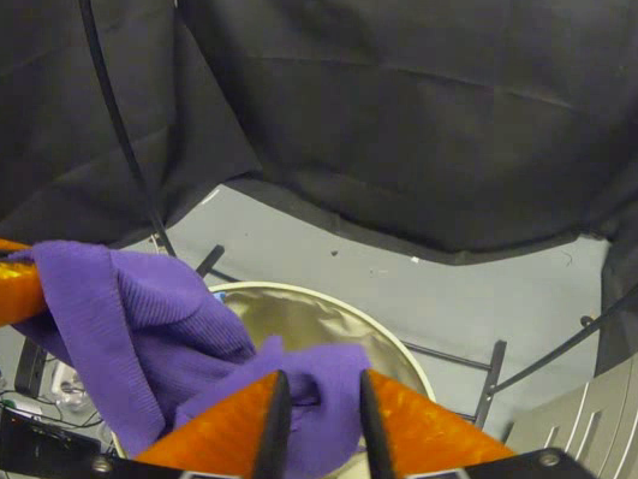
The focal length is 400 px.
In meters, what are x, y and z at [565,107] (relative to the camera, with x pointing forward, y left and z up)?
(0.770, -0.623, 0.357)

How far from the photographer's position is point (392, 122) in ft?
3.18

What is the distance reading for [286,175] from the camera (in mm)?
1234

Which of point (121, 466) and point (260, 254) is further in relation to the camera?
point (260, 254)

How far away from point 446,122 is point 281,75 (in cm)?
47.0

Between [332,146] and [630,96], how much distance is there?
870mm

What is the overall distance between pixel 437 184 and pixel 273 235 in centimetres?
57.5

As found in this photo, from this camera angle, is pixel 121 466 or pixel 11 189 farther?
pixel 11 189

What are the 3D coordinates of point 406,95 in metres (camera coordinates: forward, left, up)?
(0.897, -0.224, 0.409)

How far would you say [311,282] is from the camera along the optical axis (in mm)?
1186

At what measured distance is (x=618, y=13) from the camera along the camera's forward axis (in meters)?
0.52

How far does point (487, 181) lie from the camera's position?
1.02 m

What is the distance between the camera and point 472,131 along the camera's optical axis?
35.96 inches

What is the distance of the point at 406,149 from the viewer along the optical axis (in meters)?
1.02

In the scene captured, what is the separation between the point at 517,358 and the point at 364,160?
78.1cm

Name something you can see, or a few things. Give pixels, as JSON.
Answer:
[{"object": "garment", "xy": [127, 323]}, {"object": "hamper", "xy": [321, 302]}]

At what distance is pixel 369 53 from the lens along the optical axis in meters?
0.84

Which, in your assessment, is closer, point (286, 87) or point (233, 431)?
point (233, 431)
